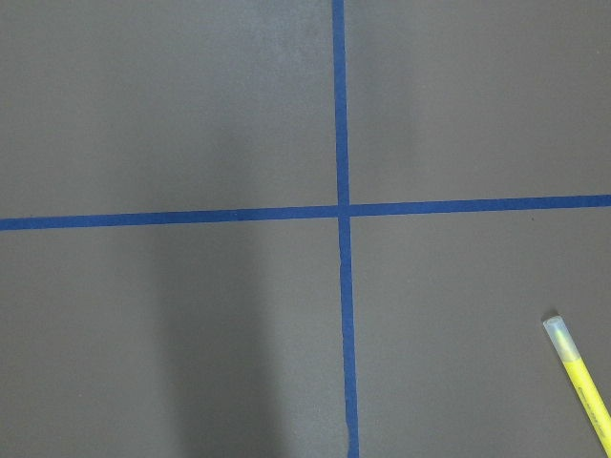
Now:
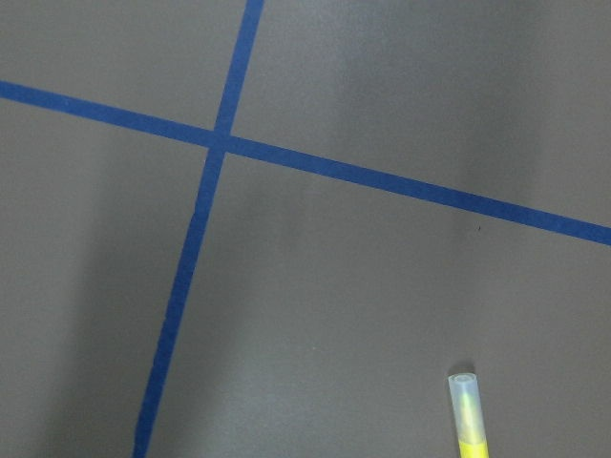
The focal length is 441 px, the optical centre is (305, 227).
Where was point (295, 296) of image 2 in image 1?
[424, 298]
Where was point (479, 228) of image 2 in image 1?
[533, 217]
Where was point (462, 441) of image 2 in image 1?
[565, 361]
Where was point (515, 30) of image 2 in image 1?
[516, 81]
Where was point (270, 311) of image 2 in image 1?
[410, 313]
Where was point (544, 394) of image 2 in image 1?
[609, 315]
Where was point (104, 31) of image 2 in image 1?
[246, 160]
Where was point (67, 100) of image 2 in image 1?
[234, 213]
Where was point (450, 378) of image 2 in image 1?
[544, 323]
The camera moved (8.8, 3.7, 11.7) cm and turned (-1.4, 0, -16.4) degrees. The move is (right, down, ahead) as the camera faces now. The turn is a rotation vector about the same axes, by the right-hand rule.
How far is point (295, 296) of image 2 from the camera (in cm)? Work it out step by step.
In image 1: (424, 298)
Lens distortion: small
Corrected for the turn = (424, 298) rotated by (1.4, 0, 16.4) degrees = (400, 318)
Disparity in x = 400 - 295 = 105 px
Pixels from centre = 400 - 305 = 95 px
Depth = (focal length * move right - pixels from centre * move ahead) / disparity = (441 * 8.8 - 95 * 11.7) / 105 = (3880.8 - 1111.5) / 105 = 2769.3 / 105 = 26.4 cm
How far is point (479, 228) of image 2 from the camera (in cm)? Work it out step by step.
In image 1: (533, 217)
Lens distortion: small
Corrected for the turn = (533, 217) rotated by (1.4, 0, 16.4) degrees = (528, 271)
Disparity in x = 528 - 479 = 49 px
Pixels from centre = 528 - 305 = 223 px
Depth = (focal length * move right - pixels from centre * move ahead) / disparity = (441 * 8.8 - 223 * 11.7) / 49 = (3880.8 - 2609.1) / 49 = 1271.7 / 49 = 26.0 cm
